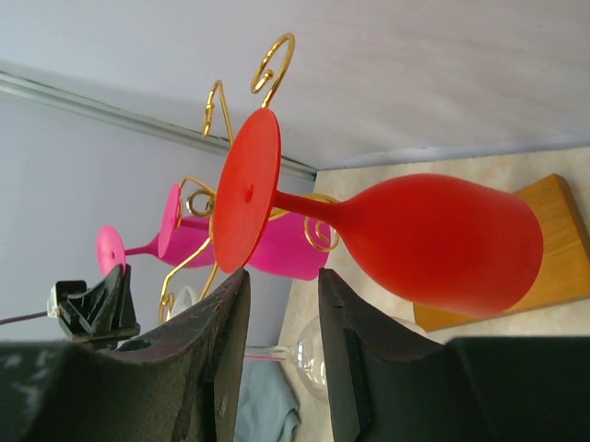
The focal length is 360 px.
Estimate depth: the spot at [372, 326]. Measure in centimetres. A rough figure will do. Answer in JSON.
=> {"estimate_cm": 8}
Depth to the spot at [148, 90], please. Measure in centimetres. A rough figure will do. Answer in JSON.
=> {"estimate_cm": 57}
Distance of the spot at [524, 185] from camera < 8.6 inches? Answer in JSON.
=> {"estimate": false}
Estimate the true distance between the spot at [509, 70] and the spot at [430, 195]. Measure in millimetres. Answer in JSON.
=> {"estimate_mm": 192}
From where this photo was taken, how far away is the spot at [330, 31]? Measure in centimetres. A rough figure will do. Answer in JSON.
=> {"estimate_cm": 30}
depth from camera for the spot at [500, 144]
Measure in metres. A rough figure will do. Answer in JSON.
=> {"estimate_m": 0.43}
